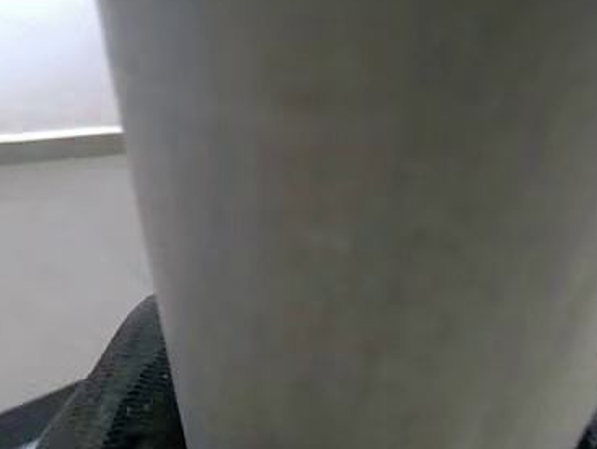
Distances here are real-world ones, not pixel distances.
From the point at [291, 378] to the point at [435, 383] it is one centimetre.
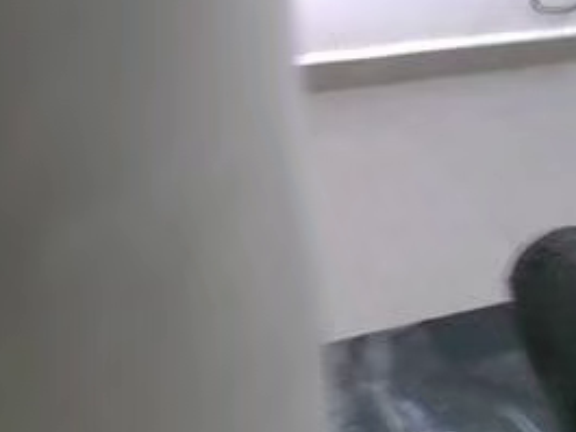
From the point at [564, 237] to the point at [33, 18] it is six centimetres.
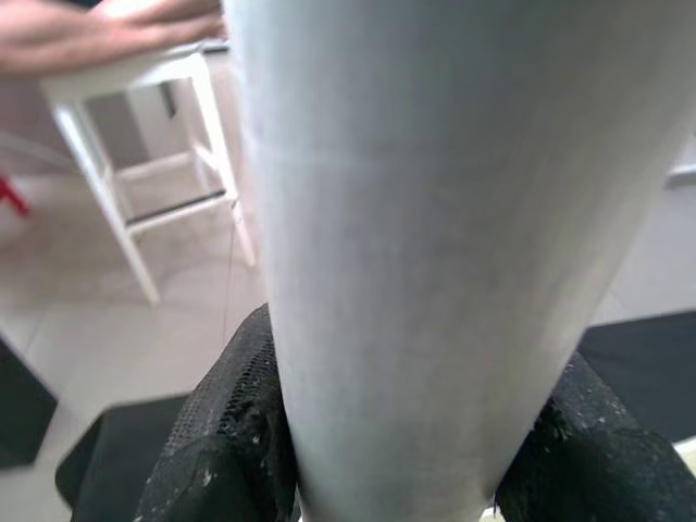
From the point at [392, 459] to the point at [75, 95] it is one hundred fifteen centimetres.
